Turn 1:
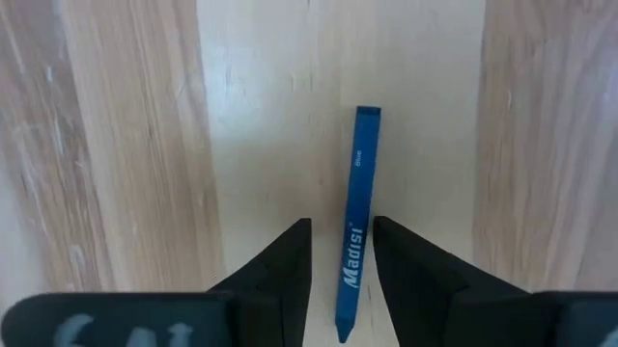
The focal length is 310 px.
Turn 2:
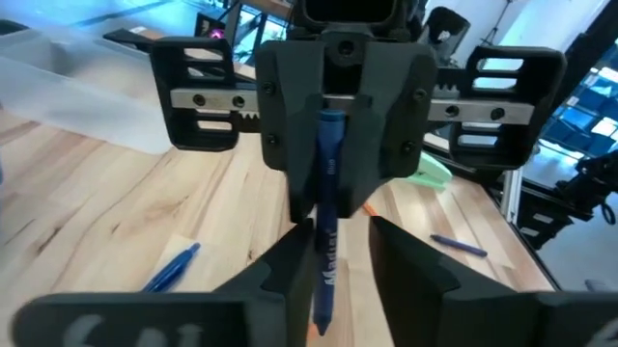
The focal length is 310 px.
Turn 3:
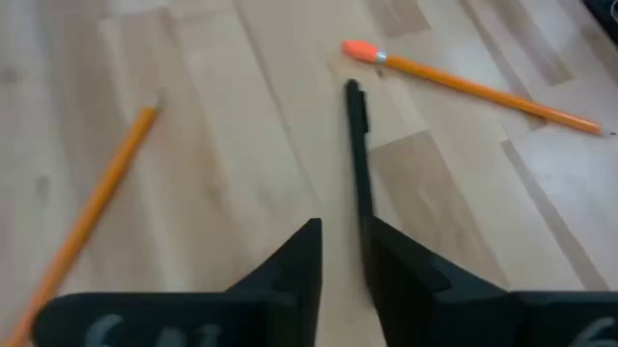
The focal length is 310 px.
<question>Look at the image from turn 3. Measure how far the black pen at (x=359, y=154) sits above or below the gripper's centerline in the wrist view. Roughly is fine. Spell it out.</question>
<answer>four millimetres up</answer>
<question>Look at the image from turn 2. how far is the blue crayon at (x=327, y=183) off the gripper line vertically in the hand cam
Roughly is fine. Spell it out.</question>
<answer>twenty-three millimetres up</answer>
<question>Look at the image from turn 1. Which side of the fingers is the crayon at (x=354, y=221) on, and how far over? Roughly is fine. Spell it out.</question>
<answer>four millimetres to the right</answer>
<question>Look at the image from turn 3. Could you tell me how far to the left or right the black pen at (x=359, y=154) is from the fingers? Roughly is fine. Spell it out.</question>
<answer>eighteen millimetres to the right</answer>
